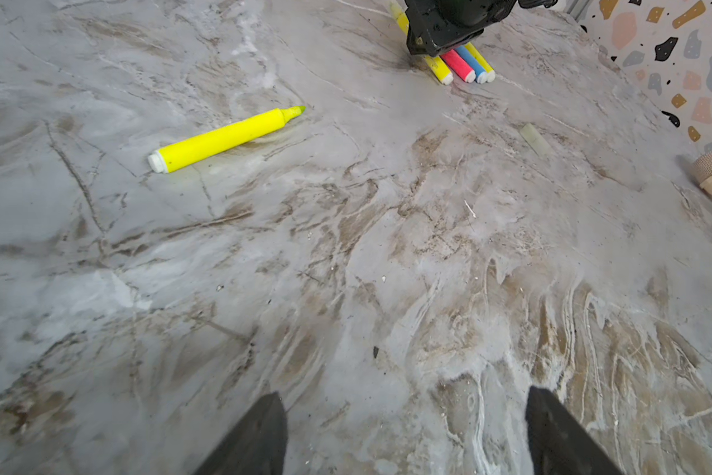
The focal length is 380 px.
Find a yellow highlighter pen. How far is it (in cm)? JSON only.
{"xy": [179, 154], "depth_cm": 24.9}
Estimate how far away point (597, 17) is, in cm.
78.3
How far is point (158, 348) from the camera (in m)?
0.20
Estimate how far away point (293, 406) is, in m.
0.20
